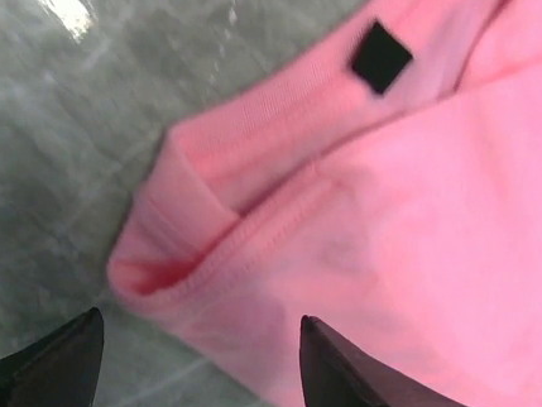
What's the along-axis gap between the gripper tips and the pink cloth at <440, 216>? Give it in centimetres.
=> 4.9 cm
What lateral correction lines the TCP up with the pink cloth at <440, 216>? Give it in centimetres.
=> 8.7 cm right
